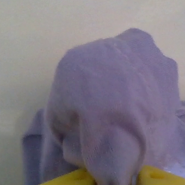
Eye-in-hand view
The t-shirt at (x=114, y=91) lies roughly 1.5 inches from the fingertips.
